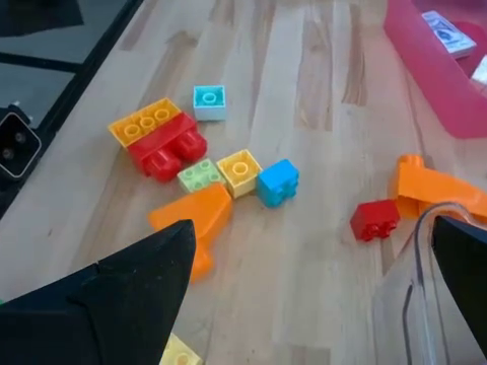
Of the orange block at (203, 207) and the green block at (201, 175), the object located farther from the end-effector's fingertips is the green block.
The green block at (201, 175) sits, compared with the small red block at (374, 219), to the left in the photo.
